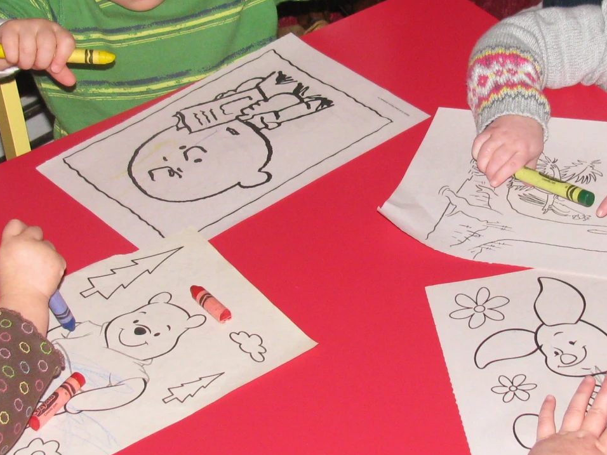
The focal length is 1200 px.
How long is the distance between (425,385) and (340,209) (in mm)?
241

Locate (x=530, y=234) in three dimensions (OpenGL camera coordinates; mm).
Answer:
(207, -6, -1101)

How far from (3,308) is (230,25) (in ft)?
2.11

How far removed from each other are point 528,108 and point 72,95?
0.63m

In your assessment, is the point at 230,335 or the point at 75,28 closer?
the point at 230,335

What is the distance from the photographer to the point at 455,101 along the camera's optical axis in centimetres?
128

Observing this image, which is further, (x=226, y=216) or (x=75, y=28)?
(x=75, y=28)

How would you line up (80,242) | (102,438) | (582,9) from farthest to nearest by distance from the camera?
1. (582,9)
2. (80,242)
3. (102,438)

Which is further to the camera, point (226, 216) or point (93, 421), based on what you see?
point (226, 216)

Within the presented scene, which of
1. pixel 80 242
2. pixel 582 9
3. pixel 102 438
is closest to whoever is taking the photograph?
pixel 102 438

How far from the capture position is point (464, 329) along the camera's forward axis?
1011 millimetres

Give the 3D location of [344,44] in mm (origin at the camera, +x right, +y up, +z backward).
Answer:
(47, 209, -1372)

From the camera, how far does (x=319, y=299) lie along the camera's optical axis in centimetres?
105

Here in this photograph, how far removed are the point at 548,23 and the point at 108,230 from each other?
53 centimetres

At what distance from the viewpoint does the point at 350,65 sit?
1.34 metres

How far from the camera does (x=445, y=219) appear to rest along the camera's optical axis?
1119 mm

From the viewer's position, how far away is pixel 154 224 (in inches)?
45.4

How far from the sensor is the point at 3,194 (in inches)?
47.9

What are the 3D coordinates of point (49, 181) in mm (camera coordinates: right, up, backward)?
(-259, 47, -1226)

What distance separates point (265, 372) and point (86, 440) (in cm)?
15

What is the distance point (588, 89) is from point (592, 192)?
20cm

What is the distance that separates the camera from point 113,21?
59.9 inches

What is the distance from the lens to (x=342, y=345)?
1.01m
